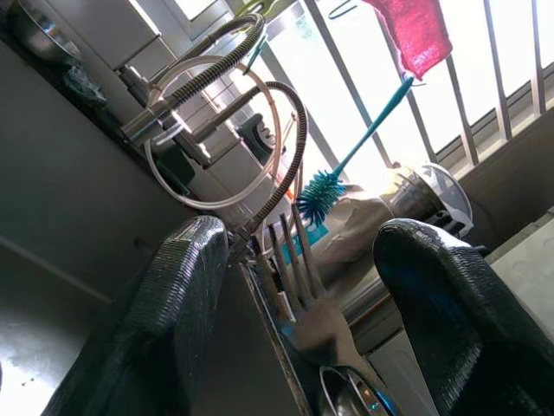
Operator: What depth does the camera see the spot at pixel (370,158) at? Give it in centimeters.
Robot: 72.5 cm, roughly.
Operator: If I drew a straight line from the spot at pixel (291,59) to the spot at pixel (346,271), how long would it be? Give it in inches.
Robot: Roughly 14.9 in.
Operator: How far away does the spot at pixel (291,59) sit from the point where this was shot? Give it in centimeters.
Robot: Roughly 59.9 cm from the viewpoint.
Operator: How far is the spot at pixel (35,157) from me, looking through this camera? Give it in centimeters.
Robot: The spot at pixel (35,157) sits about 44.6 cm away.
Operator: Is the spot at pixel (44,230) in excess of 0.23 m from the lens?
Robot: Yes.
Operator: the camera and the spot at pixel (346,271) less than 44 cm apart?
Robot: No.
